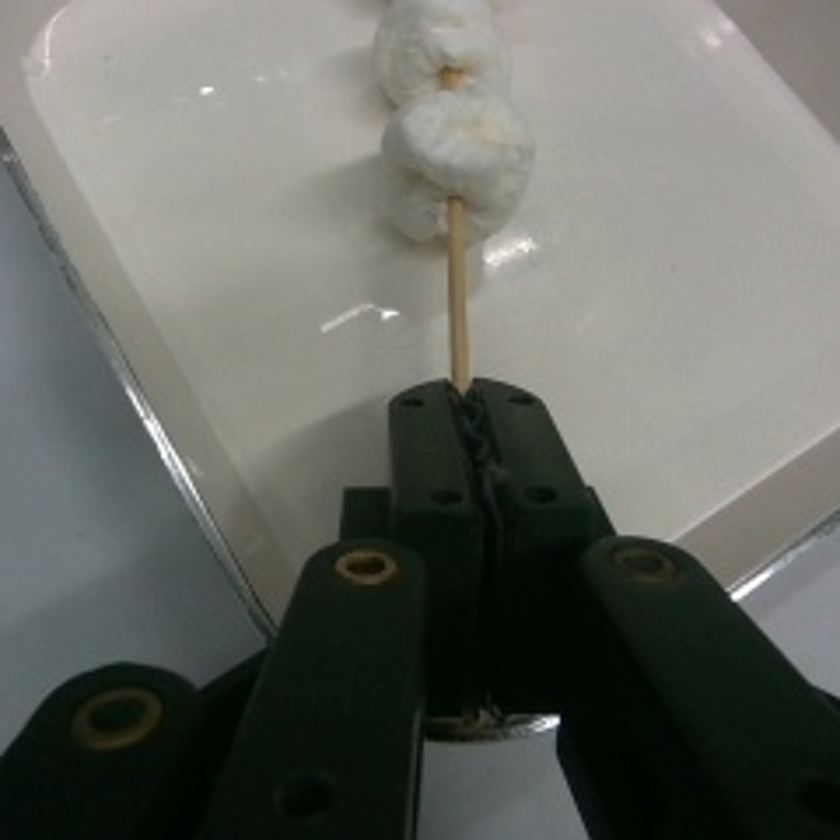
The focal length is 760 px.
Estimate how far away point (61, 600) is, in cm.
10.4
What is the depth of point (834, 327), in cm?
13.5
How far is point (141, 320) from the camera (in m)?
0.116
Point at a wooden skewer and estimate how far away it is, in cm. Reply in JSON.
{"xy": [453, 75], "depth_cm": 10.7}
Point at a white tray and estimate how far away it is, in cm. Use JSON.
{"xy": [771, 288], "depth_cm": 13.7}
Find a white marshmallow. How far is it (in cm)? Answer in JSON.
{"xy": [456, 138], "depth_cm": 9.8}
